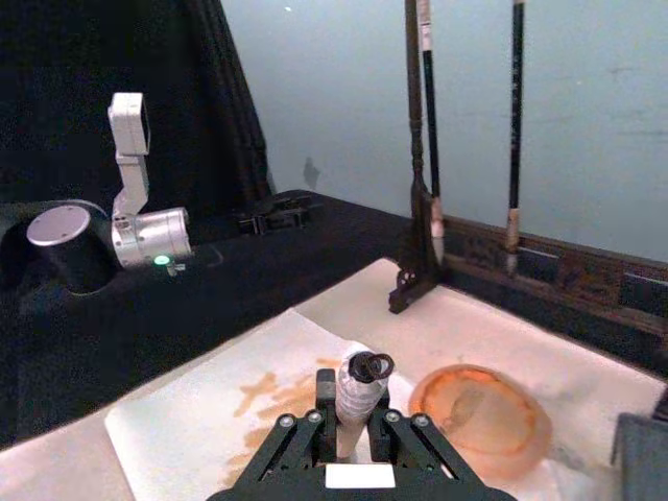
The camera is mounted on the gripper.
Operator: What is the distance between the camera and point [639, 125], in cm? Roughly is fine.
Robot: About 40 cm.
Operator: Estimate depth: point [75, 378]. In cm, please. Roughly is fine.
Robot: About 48 cm.
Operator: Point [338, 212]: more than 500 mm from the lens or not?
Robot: Yes.
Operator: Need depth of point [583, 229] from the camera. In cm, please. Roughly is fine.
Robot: About 48 cm.
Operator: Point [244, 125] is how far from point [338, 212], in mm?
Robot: About 400 mm.
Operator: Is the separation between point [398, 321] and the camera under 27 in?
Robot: Yes.
